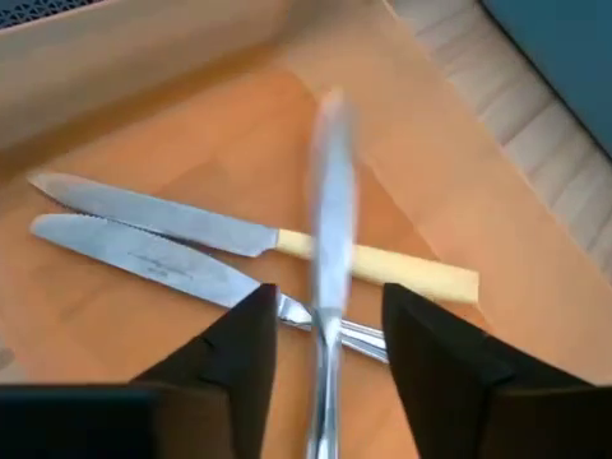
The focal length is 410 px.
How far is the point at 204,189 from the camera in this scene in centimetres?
19.4

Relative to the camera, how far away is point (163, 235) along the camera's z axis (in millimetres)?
177

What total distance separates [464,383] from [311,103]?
193 mm

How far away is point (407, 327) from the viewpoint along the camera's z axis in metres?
0.088

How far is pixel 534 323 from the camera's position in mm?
209

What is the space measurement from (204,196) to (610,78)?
0.943ft

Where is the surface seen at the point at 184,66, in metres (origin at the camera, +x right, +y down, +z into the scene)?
(-0.056, -0.074, 0.187)

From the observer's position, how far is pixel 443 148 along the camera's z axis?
20.0 centimetres

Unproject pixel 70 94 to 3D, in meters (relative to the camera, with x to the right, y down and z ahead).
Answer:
(-0.089, -0.051, 0.153)

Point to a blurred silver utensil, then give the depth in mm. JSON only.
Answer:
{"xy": [329, 191], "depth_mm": 195}

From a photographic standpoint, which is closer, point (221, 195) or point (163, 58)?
point (163, 58)

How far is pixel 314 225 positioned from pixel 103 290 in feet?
0.313

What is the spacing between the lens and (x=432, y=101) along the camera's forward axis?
191 mm

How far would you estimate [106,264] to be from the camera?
0.166 meters

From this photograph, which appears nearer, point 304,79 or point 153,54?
point 153,54

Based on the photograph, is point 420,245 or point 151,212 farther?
point 420,245

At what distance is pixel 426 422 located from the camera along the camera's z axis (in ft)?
0.264

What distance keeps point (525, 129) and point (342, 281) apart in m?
0.204
